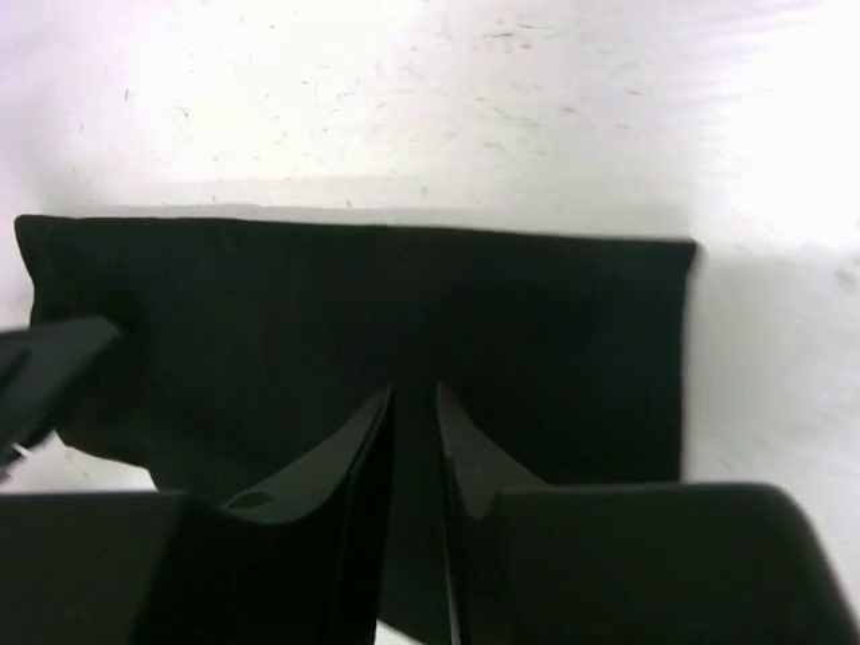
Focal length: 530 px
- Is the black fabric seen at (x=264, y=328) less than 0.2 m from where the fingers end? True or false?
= True
